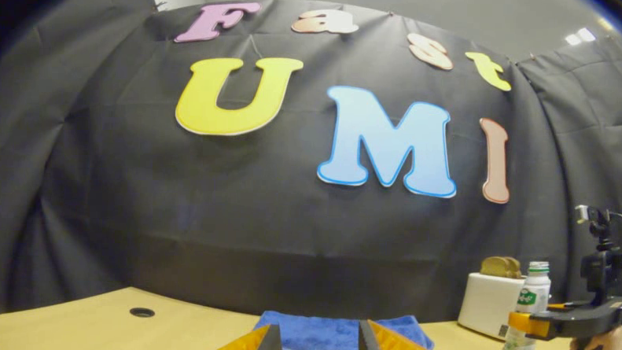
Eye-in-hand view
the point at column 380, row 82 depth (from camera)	29.4 in
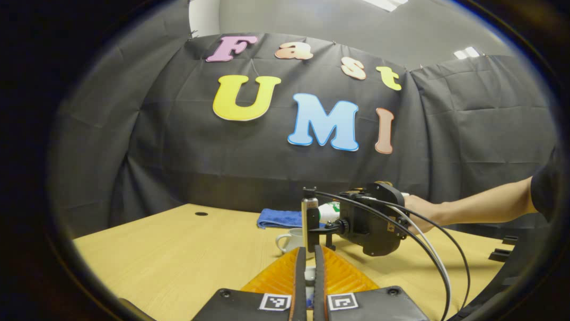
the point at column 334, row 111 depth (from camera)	35.4 in
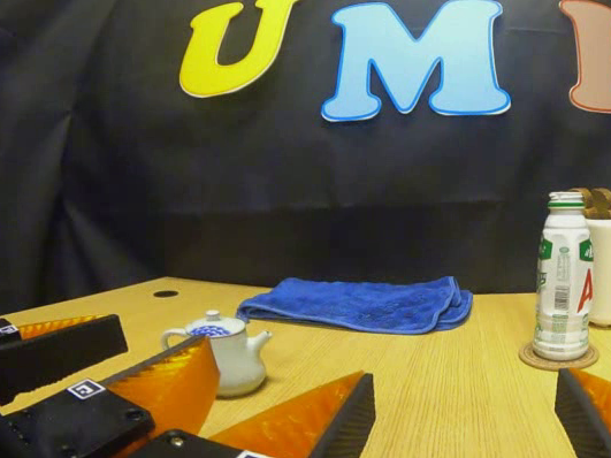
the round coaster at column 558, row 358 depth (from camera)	11.6 in
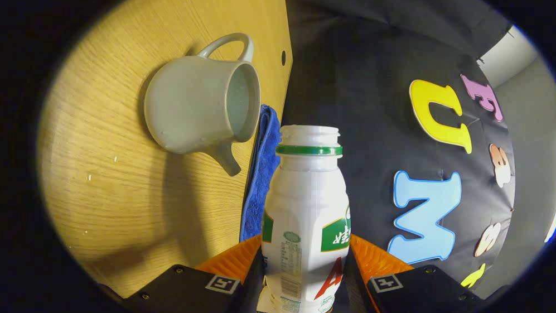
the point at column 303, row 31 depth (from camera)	21.6 in
